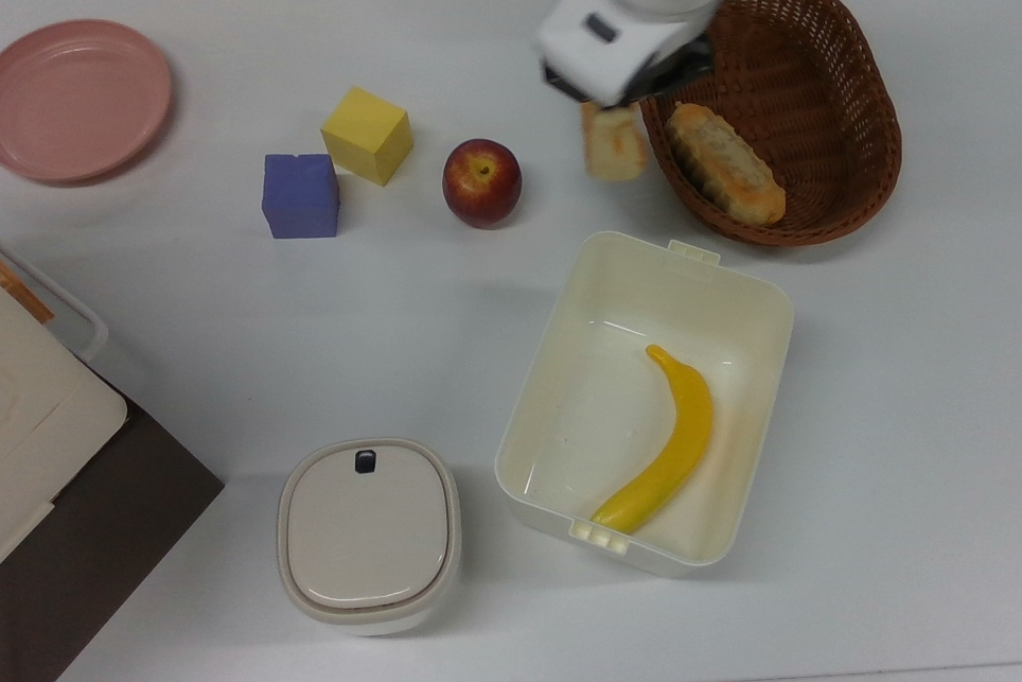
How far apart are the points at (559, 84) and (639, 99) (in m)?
0.074
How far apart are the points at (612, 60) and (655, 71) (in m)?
0.089
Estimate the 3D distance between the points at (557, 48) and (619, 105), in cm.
21.0
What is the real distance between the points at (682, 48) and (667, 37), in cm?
6.7
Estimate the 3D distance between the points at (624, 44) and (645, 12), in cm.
2.1
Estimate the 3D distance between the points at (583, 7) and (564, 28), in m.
0.016
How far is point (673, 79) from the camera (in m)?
0.717
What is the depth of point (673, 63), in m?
0.643
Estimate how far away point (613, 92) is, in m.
0.567
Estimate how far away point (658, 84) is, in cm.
73.2
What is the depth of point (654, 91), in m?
0.732
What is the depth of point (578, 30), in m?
0.563
